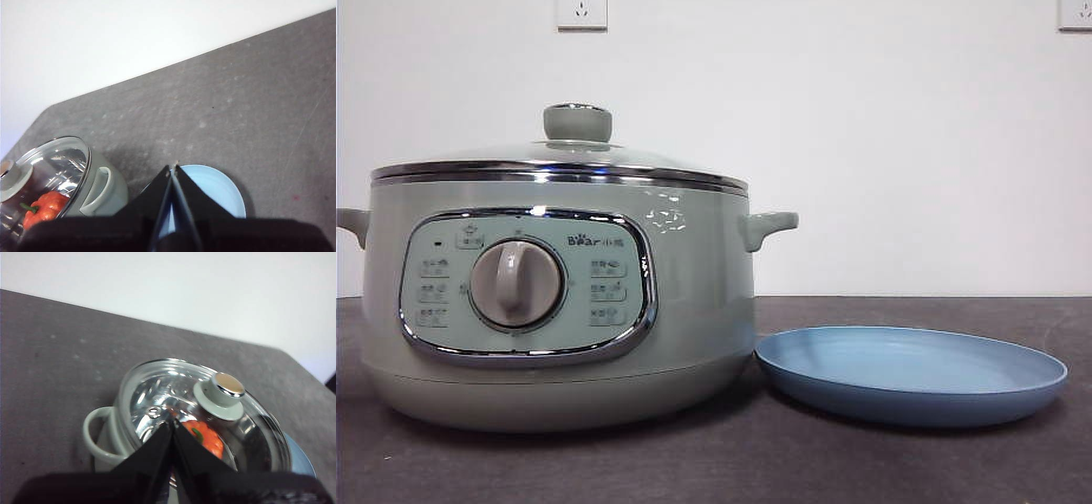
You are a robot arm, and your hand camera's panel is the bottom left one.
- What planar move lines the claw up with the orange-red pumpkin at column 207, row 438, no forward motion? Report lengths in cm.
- 5.0 cm right, 12.3 cm down
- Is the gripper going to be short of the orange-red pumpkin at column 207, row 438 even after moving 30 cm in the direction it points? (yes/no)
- No
